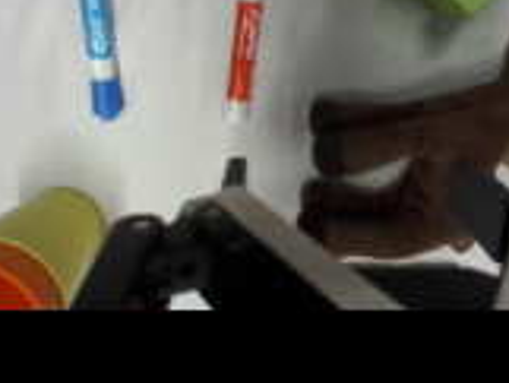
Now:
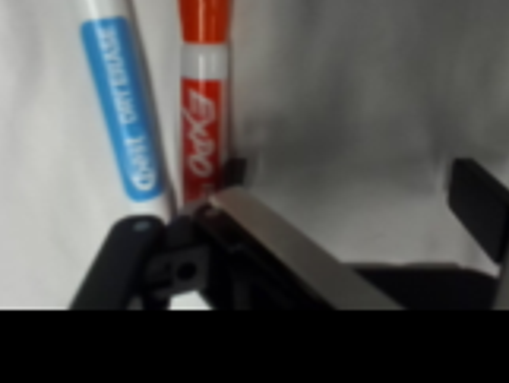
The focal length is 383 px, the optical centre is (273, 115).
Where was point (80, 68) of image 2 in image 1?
out of view
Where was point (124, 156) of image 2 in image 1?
[89, 29]
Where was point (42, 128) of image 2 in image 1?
[43, 12]
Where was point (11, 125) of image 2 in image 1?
[24, 8]
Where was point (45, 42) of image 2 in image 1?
out of view
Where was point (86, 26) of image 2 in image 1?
out of view
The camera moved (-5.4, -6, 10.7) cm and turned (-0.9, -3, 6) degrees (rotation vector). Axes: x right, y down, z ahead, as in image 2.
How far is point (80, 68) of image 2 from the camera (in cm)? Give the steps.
In image 1: out of view, so can't triangulate
Depth by eye ≈ 13.9 cm
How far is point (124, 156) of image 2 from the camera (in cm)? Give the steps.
In image 1: (89, 29)
Lens distortion: small
With the camera's turn undone = (89, 29) rotated by (0.9, 3, -6) degrees = (104, 43)
Disparity in y = 43 − 156 = -113 px
Pixels from centre = 43 − 115 = -72 px
Depth = (focal length × move down − pixels from centre × move ahead) / disparity = (383 × (-6) − (-72) × 10.7) / (-113) = (-2298 − (-770.4)) / (-113) = -1527.6 / (-113) = 13.5 cm
